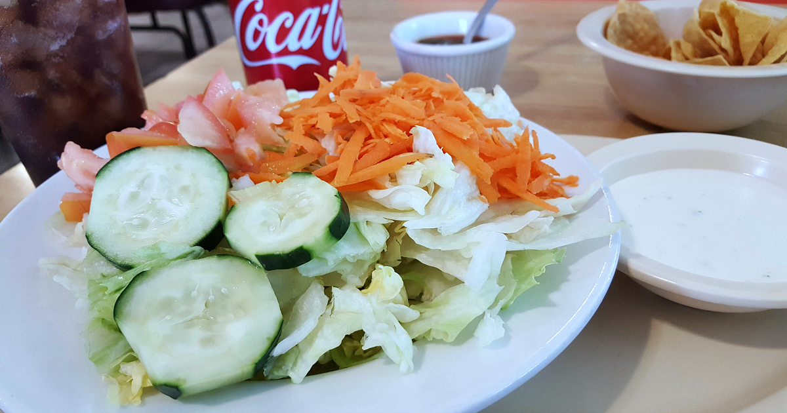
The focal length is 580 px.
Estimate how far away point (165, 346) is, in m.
0.159
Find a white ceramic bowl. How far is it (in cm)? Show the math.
Location: (453, 56)
Edge pixels: (392, 40), (507, 52)
Apparent size = sqrt((507 - 392)**2 + (52 - 40)**2) = 116 px
Physical size ~ 7.1 cm
Distance from the camera = focal length * physical size / apparent size = 580 * 7.1 / 116 = 35.5 cm
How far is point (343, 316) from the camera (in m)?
0.184
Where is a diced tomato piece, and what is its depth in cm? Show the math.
Location: (139, 138)
Edge pixels: (106, 144), (177, 131)
Apparent size = sqrt((177 - 106)**2 + (144 - 131)**2) = 72 px
Physical size ~ 2.8 cm
Distance from the camera = focal length * physical size / apparent size = 580 * 2.8 / 72 = 22.6 cm
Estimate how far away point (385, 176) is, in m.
0.206
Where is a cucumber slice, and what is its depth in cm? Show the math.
Location: (200, 322)
Edge pixels: (121, 330), (280, 313)
Apparent size = sqrt((280 - 121)**2 + (330 - 313)**2) = 160 px
Physical size ~ 4.5 cm
Distance from the camera = focal length * physical size / apparent size = 580 * 4.5 / 160 = 16.3 cm
